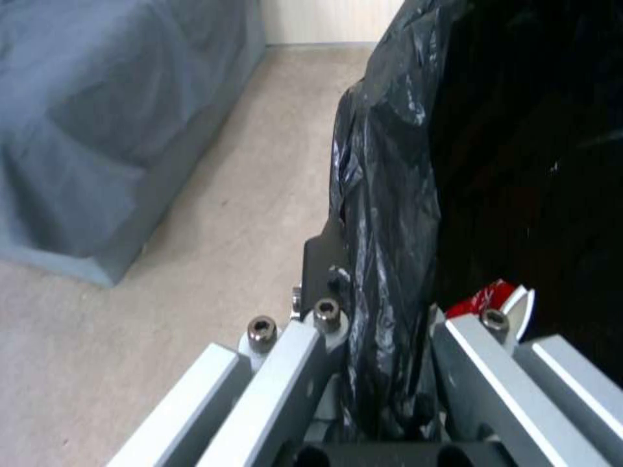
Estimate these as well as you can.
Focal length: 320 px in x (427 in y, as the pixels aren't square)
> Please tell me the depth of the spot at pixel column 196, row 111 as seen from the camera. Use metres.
Approx. 0.662 metres.
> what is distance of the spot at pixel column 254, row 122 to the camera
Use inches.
Approx. 33.0 inches.
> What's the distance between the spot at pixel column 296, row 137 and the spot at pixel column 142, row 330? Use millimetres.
Approx. 451 millimetres.
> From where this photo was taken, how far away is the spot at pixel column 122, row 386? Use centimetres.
Approx. 49.8 centimetres.
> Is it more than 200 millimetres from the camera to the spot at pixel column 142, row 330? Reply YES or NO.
YES.
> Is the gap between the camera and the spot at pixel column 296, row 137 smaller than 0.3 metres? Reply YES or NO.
NO.
